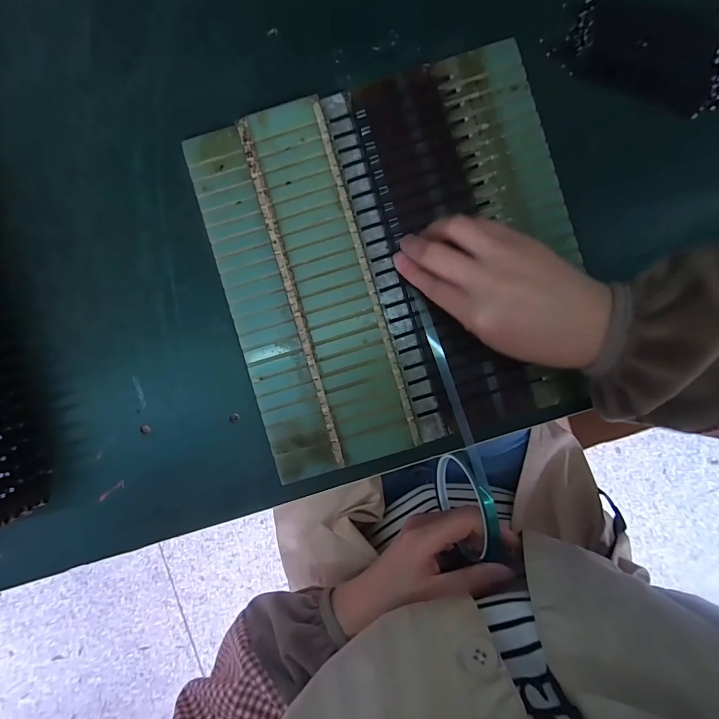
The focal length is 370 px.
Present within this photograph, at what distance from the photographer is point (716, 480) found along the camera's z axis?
3.342ft

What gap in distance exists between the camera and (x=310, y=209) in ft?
0.903

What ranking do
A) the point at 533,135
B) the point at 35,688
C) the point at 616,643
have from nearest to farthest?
the point at 616,643, the point at 533,135, the point at 35,688

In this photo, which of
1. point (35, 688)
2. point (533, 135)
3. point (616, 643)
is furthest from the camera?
point (35, 688)

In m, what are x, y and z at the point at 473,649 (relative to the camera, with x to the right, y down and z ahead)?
(0.060, 0.152, 0.196)

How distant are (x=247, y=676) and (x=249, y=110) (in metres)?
0.411

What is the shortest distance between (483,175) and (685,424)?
0.689 ft

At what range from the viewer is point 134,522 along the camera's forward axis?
28.4 cm

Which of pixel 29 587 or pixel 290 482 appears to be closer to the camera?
pixel 290 482

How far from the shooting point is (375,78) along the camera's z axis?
279 mm

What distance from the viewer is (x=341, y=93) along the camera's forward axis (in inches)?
10.97

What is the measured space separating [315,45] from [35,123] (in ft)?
0.740

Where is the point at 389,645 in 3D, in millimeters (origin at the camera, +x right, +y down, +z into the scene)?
(17, 158, 206)

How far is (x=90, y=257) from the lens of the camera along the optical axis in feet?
0.942

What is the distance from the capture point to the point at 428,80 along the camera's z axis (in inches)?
10.84

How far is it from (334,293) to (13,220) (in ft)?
0.837

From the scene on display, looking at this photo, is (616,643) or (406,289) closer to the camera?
(616,643)

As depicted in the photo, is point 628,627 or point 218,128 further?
point 218,128

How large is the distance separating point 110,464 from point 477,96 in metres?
0.391

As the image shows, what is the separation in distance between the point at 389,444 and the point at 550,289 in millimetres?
147

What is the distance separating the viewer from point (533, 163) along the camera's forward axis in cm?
27.5

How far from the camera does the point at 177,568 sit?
1033 mm

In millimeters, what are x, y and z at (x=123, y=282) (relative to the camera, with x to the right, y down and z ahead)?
(-181, -59, 286)
